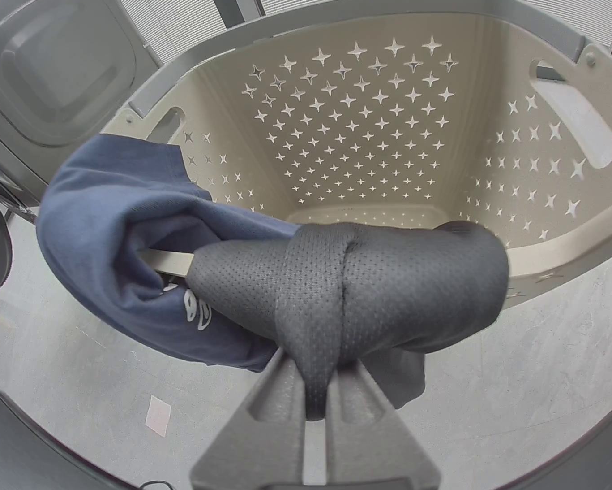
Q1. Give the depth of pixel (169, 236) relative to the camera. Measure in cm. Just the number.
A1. 10.8

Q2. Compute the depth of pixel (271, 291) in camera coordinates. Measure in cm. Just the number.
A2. 8.0

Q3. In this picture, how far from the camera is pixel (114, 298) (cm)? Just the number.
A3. 7.3

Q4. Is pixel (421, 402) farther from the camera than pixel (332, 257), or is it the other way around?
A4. pixel (421, 402)

